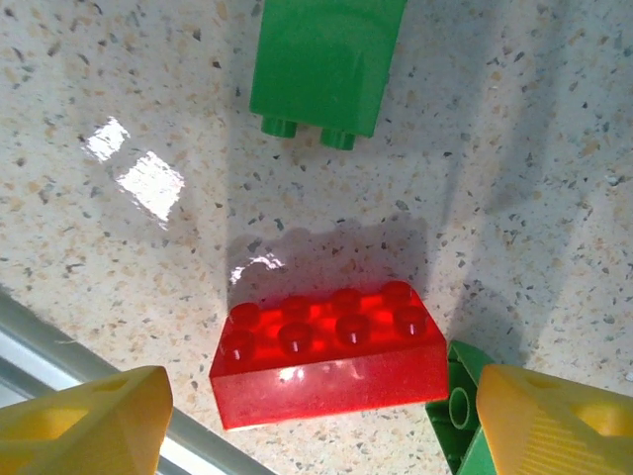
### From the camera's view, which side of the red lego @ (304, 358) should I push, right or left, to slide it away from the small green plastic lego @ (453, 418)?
right

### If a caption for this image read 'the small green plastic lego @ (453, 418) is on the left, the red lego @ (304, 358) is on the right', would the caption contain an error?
yes

